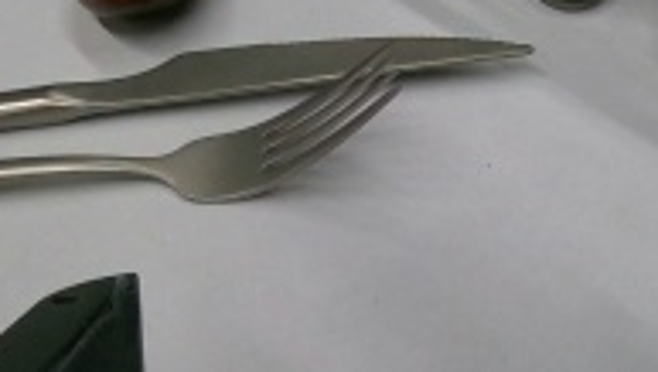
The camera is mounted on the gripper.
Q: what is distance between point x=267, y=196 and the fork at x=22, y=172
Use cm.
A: 6.0 centimeters
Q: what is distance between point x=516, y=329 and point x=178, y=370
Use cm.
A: 6.8 centimeters
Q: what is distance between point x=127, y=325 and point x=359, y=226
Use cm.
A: 8.9 centimeters
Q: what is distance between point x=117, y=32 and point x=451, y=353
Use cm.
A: 14.6 centimeters
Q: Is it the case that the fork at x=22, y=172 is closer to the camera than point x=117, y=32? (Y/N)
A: Y
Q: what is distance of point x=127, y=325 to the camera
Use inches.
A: 3.4 inches
